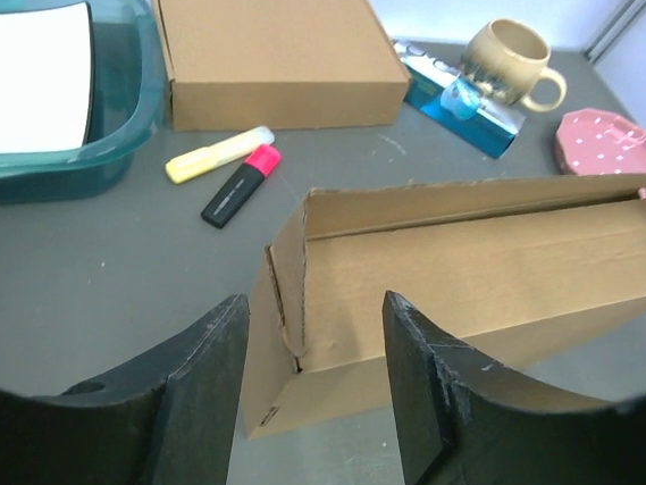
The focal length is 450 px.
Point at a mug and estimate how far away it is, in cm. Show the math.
Position in the image: (505, 58)
Edges: (491, 97), (544, 41)
Size in the image = sqrt((544 - 491)^2 + (97 - 41)^2) = 77 px
Physical size ≈ 9.8 cm
Distance from the camera = focal length * physical size / size in the image = 450 * 9.8 / 77 = 57.3 cm
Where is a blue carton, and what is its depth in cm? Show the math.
Position in the image: (439, 93)
Edges: (436, 120), (462, 79)
Size in the image = sqrt((462 - 436)^2 + (120 - 79)^2) = 49 px
Physical size ≈ 5.7 cm
Distance from the camera = focal length * physical size / size in the image = 450 * 5.7 / 49 = 52.3 cm
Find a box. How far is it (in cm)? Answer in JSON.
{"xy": [276, 53], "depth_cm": 46.1}
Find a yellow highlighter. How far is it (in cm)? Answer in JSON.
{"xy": [198, 161], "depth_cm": 42.3}
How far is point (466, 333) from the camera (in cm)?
20.3
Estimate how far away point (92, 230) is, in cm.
38.0
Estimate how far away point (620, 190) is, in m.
0.259
